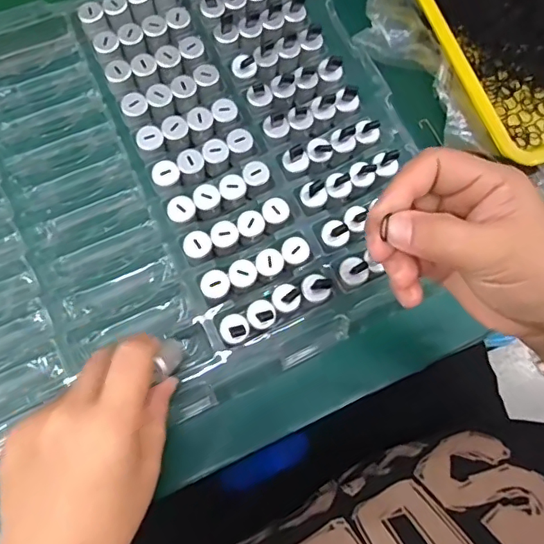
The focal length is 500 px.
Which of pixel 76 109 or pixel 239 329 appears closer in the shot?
pixel 239 329

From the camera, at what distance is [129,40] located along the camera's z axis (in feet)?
1.217

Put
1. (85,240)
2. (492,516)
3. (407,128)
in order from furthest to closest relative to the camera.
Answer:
(407,128)
(85,240)
(492,516)

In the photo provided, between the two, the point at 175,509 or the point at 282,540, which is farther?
the point at 175,509

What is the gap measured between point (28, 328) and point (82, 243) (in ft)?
0.225

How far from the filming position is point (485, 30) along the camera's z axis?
401 millimetres

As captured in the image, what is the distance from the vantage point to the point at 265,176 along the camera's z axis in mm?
354

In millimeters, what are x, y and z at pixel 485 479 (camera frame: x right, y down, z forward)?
(95, 90, 238)

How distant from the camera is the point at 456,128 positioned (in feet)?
1.304

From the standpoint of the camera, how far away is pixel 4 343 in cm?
33.8

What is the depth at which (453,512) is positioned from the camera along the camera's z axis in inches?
9.18

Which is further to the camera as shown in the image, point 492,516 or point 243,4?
point 243,4

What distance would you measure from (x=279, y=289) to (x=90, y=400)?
14.1cm

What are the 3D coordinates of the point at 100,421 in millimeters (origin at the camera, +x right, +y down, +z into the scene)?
(-81, 68, 240)

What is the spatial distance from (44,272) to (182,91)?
0.166m

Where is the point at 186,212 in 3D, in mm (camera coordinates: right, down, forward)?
(-60, -43, 344)

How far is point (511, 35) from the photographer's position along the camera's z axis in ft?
1.317

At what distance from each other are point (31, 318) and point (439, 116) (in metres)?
0.348

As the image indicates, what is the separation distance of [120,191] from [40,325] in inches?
4.36

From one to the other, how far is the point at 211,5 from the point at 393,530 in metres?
0.374

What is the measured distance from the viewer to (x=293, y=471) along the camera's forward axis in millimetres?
514

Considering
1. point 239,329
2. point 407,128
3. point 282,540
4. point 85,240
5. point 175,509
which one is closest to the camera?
point 282,540

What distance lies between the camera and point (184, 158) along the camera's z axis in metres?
0.352
